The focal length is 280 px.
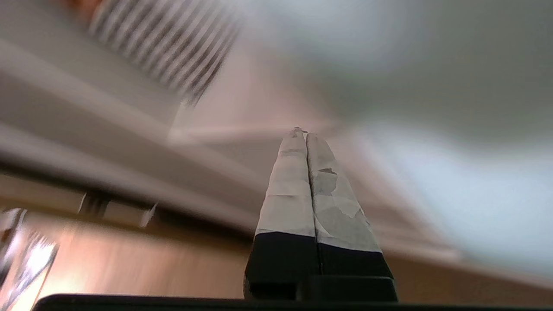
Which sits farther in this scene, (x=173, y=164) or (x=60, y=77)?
(x=173, y=164)

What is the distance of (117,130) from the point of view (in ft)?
1.753

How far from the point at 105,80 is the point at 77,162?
156 millimetres

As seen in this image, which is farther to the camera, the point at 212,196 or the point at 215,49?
the point at 212,196

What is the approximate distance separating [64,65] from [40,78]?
0.041m

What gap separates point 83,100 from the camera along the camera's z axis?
486 millimetres

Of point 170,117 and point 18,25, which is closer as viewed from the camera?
point 18,25

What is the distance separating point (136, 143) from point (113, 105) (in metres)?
0.086

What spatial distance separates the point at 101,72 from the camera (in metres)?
0.494

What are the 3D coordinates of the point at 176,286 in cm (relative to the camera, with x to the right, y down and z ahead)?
(-42.2, 53.3, 113.7)

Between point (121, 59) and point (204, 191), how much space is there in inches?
13.07

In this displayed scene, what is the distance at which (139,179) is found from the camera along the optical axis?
562 mm

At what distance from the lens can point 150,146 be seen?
584mm

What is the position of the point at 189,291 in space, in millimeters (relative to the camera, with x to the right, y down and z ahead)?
(-345, 524, 1070)

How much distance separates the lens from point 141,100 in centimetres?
54.8

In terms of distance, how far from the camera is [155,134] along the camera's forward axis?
1.905 ft

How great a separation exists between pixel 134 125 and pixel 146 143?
1.80 inches

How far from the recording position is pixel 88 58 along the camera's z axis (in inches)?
18.88

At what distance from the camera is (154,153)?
0.589m

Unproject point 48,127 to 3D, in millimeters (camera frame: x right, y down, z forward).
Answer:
(-382, -49, 453)

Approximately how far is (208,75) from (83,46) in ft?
0.704
